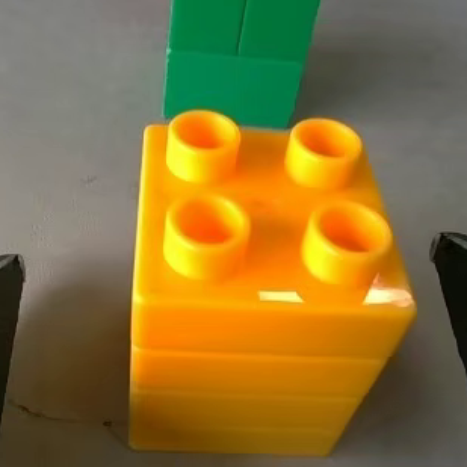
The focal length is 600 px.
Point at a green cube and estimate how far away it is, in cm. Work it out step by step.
Pixel: (254, 91)
Edges: (166, 83), (297, 95)
Size in the image = sqrt((297 - 166)^2 + (95 - 83)^2) = 132 px
Physical size: about 3.0 cm
Distance = focal length * physical size / size in the image = 600 * 3.0 / 132 = 13.6 cm
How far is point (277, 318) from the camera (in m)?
0.068
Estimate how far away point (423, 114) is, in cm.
15.0
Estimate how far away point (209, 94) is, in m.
0.139
